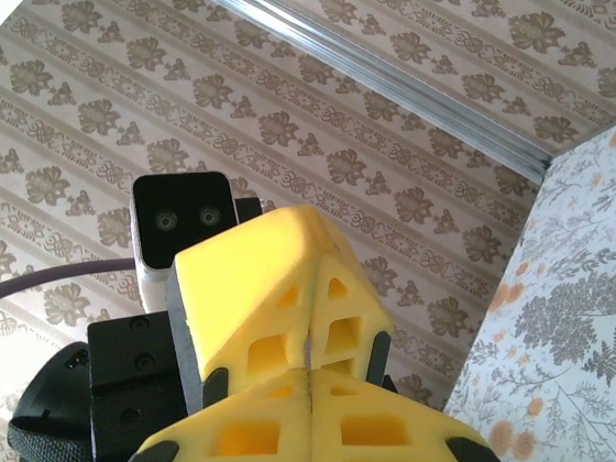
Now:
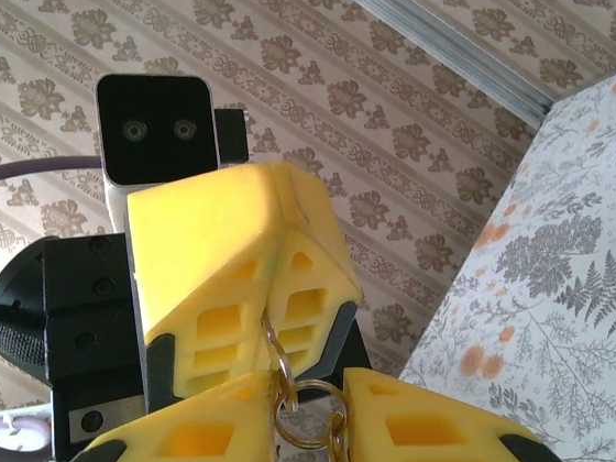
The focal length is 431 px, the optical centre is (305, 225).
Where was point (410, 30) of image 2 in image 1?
[404, 98]
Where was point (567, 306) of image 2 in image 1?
[596, 374]
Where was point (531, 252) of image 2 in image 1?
[550, 314]
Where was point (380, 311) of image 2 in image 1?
[397, 383]
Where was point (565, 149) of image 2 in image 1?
[571, 203]
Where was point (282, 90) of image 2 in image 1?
[281, 163]
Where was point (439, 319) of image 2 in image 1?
[460, 390]
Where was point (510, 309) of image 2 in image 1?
[535, 378]
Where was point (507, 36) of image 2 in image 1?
[498, 98]
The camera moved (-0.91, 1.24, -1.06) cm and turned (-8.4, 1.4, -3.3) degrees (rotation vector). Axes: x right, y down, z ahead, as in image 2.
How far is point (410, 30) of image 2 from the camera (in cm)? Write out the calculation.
Match in image 1: (404, 98)
Lens distortion: small
Corrected for the turn = (404, 98) rotated by (8.4, -1.4, 3.3) degrees = (407, 33)
Parallax in x = 407 − 410 = -3 px, too small to triangulate
Depth ≈ 75.0 cm
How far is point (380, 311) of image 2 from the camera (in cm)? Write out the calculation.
Match in image 1: (397, 383)
Lens distortion: small
Corrected for the turn = (397, 383) rotated by (8.4, -1.4, 3.3) degrees = (375, 318)
Parallax in y = 318 − 311 = 7 px, too small to triangulate
Depth ≈ 73.1 cm
